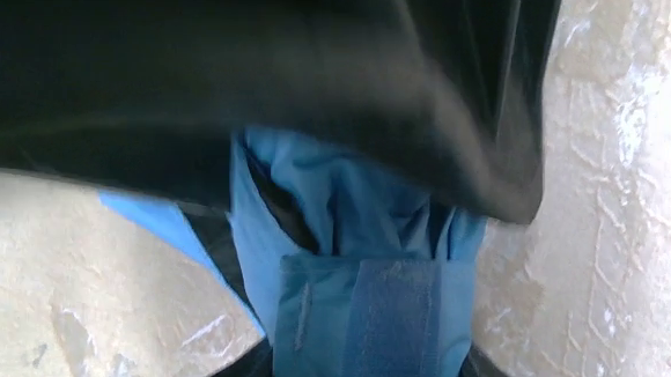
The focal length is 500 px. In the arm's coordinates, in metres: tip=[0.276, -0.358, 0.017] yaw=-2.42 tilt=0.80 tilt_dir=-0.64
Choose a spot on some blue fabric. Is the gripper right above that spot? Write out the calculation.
Blue fabric: pixel (363, 304)
Going straight down, the gripper lands at: (376, 333)
Offset right in the picture: about 0.011 m, ignoring height (the point only appears left of the landing spot because of the viewpoint)
Offset up in the picture: about 0.017 m
Picture right, in the arm's axes = (cos(yaw), sin(yaw)) = (cos(-2.42), sin(-2.42)) = (-0.751, -0.661)
Picture up, in the arm's axes = (-sin(yaw), cos(yaw)) = (0.661, -0.751)
Move = offset right * picture right + offset up * picture up = 0.011 * (-0.751, -0.661) + 0.017 * (0.661, -0.751) = (0.003, -0.020) m
New position = tip + move = (0.276, -0.358) + (0.003, -0.020) = (0.279, -0.378) m
Length of the move = sqrt(0.003^2 + (-0.020)^2) = 0.02022 m
Lined up (within 0.02 m)? 0.02022 >= 0.02, so no
